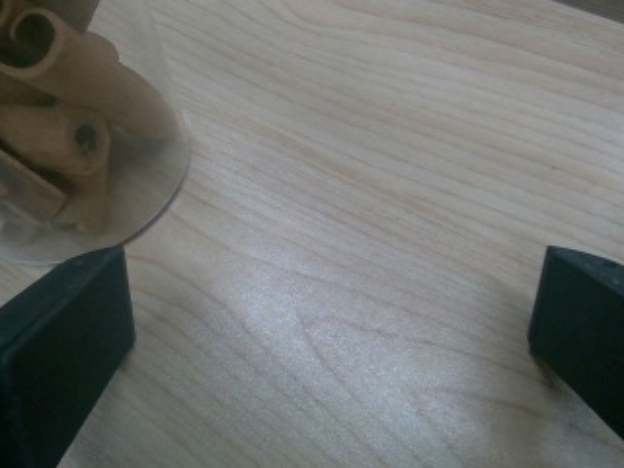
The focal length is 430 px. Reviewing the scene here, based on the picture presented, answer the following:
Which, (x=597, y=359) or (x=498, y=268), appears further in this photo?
(x=498, y=268)

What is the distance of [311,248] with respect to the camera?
0.108m

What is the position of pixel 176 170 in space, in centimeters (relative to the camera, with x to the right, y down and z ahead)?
(-3.7, -1.7, 11.4)

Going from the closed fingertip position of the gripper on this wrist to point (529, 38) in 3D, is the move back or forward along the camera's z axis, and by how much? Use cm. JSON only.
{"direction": "forward", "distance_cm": 3.4}

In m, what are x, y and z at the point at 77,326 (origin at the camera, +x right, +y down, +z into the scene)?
(-0.037, 0.014, 0.064)

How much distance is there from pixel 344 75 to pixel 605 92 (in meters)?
0.082

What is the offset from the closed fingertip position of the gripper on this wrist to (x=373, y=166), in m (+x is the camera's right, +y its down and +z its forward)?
(0.013, -0.025, 0.007)

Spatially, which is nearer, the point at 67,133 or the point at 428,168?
the point at 67,133

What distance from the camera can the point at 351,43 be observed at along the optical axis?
0.468 ft

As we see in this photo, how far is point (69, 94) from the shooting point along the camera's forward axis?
75mm

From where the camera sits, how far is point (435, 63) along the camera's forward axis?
0.458 feet

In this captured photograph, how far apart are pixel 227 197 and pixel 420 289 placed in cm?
5.5

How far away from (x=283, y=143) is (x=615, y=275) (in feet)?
0.277

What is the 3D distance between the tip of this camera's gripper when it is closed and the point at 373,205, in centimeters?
1.9

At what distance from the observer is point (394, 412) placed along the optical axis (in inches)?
3.58

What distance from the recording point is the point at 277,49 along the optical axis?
14.1 cm

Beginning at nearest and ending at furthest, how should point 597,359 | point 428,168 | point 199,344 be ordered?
point 597,359, point 199,344, point 428,168

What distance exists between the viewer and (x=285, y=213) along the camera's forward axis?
11.2 cm

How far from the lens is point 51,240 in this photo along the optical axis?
97 millimetres

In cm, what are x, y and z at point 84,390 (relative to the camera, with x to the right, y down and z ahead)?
(-3.7, 2.5, 6.7)

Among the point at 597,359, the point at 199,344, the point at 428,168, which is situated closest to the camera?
the point at 597,359

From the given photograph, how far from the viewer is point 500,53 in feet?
0.468

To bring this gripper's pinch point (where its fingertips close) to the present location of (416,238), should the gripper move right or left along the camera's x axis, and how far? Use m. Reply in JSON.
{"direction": "right", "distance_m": 0.023}

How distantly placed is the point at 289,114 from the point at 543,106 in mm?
78

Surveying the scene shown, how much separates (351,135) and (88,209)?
0.241 ft

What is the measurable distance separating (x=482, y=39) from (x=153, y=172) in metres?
0.117

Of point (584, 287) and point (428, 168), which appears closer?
point (584, 287)
